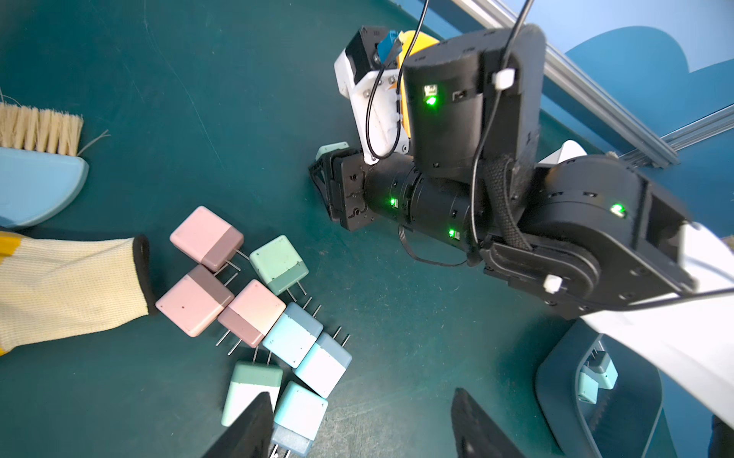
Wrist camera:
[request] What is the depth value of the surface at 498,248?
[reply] approx. 14.2cm
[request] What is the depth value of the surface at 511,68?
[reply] approx. 11.6cm
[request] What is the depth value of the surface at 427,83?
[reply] approx. 12.7cm
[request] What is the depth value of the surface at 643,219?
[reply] approx. 12.6cm
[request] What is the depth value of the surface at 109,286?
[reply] approx. 18.8cm
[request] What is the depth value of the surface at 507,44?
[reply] approx. 11.3cm
